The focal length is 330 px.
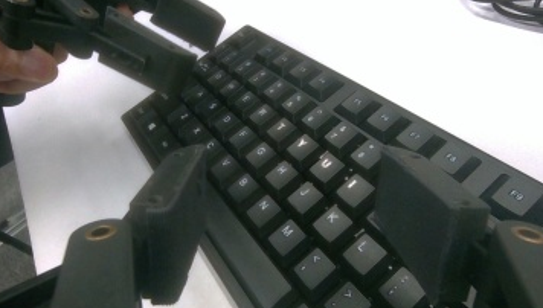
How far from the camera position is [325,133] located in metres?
0.184

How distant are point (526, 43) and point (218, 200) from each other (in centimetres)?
21.2

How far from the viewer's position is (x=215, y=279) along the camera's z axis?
169mm

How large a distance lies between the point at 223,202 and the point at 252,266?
0.039 metres

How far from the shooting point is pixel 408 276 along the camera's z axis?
5.06 inches

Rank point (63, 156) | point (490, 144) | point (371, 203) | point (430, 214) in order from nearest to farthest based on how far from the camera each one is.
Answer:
point (430, 214) < point (371, 203) < point (490, 144) < point (63, 156)

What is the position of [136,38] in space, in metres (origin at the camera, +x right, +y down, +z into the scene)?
(-0.059, -0.050, 0.140)

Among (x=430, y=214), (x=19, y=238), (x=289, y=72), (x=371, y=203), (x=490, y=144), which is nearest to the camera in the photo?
(x=430, y=214)

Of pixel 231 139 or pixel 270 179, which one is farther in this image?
pixel 231 139

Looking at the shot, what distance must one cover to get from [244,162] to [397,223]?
106 mm

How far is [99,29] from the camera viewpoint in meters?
0.140

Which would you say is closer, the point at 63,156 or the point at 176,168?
the point at 176,168

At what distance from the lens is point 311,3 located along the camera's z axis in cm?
30.0

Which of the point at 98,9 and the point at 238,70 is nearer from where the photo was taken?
the point at 98,9

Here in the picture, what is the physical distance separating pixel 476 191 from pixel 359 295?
2.64 inches

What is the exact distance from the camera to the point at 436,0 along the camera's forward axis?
257 millimetres

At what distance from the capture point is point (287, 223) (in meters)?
0.155

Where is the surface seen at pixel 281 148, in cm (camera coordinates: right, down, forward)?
(0.5, -0.3, 18.5)

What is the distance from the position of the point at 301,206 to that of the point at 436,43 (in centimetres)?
15.9

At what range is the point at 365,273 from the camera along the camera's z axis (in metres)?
0.132

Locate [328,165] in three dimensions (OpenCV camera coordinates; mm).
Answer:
(28, 6, 167)

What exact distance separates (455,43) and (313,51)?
0.098 m

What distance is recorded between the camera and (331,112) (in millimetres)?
191
